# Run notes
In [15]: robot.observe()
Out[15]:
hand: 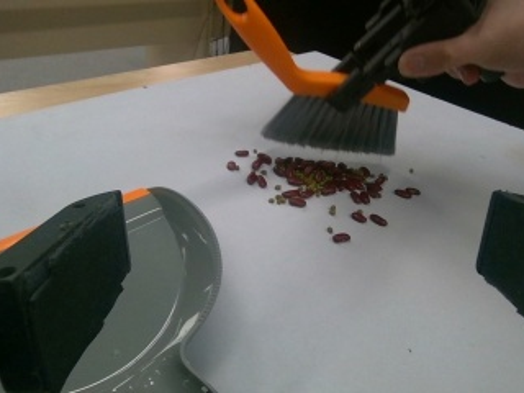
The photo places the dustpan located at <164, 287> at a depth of 223 millimetres.
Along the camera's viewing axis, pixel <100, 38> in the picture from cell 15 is 1481 millimetres out.
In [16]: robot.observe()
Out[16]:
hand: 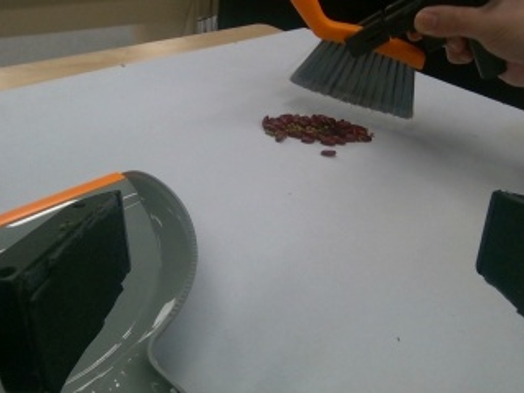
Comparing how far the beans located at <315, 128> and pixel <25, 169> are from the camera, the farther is the beans located at <315, 128>.
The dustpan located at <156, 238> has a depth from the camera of 232 millimetres.
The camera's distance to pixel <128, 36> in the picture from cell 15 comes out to 1553 millimetres.
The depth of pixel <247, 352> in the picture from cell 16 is 187 millimetres.
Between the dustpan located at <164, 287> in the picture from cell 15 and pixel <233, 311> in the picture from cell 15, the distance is 46 millimetres.
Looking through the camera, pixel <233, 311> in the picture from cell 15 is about 220 millimetres away.
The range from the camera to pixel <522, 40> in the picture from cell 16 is 287 millimetres.
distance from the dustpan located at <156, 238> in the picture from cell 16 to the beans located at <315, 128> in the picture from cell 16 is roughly 217 millimetres
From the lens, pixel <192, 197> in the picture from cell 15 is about 301 millimetres away.
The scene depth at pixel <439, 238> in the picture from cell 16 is 279 millimetres.
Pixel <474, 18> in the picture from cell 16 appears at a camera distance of 291 millimetres.
